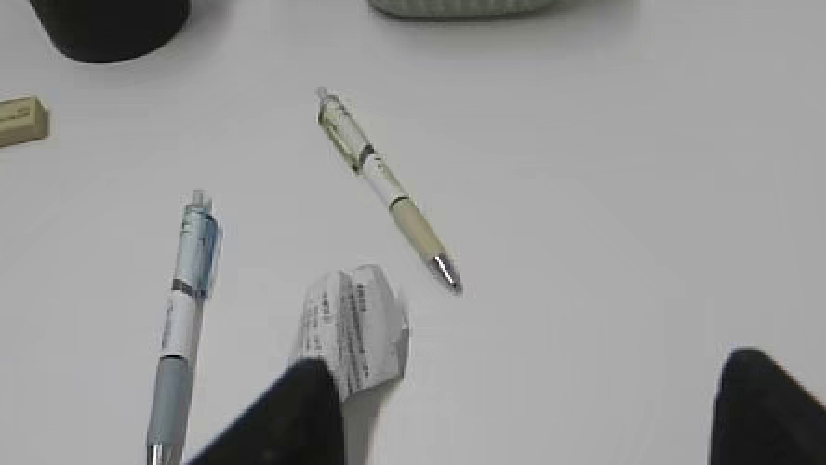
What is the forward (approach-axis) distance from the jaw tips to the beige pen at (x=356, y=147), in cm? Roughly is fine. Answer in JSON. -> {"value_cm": 33}
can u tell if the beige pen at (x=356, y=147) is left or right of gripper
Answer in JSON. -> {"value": "left"}
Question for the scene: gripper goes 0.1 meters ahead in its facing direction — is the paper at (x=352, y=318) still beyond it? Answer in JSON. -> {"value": true}
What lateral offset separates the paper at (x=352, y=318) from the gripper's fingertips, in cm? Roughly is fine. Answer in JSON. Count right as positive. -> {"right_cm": -7}
